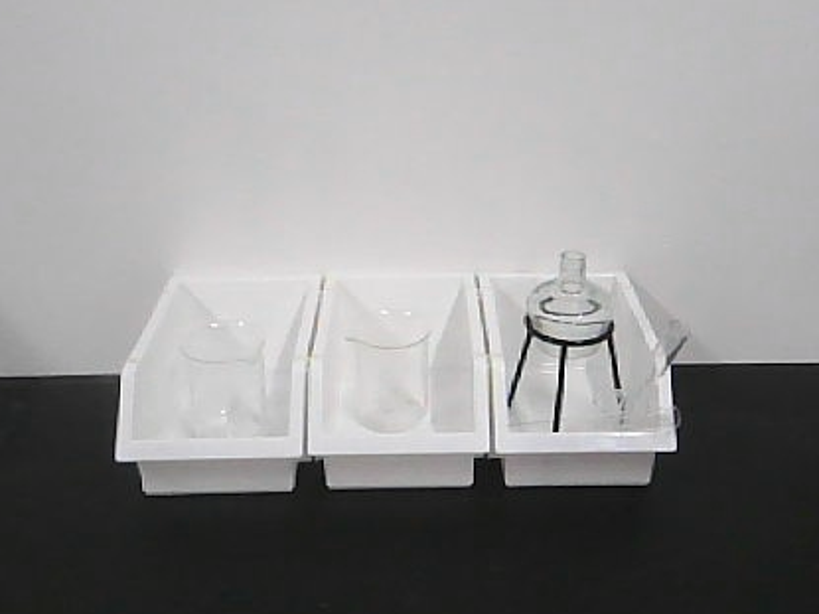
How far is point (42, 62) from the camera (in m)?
0.91
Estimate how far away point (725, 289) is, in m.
1.02
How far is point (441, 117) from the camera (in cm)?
93.7
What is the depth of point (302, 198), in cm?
96.6
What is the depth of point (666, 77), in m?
0.93
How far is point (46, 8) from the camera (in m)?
0.89
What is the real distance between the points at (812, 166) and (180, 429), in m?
0.68
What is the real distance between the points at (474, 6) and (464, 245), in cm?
23.7
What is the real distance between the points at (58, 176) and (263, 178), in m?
0.20
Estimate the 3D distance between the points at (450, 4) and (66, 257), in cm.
46.1
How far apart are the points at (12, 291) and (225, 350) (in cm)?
22.6
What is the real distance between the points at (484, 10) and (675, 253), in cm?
31.6
